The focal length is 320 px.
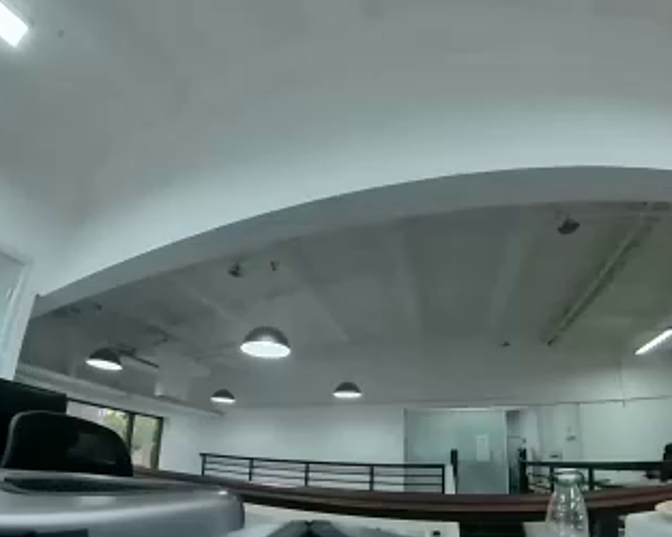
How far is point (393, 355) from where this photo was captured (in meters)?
5.423

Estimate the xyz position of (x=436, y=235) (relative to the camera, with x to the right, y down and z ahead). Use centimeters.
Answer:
(102.0, -36.2, 334.8)

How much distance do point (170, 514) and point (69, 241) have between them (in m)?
2.987

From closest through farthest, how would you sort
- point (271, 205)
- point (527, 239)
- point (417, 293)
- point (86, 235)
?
point (271, 205), point (86, 235), point (527, 239), point (417, 293)

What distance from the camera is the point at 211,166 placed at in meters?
1.862

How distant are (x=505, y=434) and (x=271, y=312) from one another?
460.7 cm

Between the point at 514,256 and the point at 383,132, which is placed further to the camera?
the point at 514,256

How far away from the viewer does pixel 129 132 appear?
211.4cm

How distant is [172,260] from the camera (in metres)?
1.803

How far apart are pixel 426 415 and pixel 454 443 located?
2.376ft

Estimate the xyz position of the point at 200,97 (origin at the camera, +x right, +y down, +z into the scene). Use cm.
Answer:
(-89.0, -121.8, 214.7)

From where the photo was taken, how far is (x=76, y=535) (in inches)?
2.01

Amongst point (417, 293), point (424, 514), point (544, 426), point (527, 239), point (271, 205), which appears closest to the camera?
point (424, 514)

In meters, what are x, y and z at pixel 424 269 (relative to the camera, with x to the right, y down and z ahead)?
(1.014, -0.010, 3.774)

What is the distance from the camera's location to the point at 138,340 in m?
4.348

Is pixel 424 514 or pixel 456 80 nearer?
pixel 424 514

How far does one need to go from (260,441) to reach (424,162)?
585.8cm

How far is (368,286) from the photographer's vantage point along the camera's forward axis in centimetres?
403.3

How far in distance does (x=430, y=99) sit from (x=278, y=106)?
842mm

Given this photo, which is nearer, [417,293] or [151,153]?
[151,153]

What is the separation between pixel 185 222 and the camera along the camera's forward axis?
1.731m

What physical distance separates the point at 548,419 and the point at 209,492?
6562mm

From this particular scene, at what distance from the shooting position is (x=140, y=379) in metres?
4.751
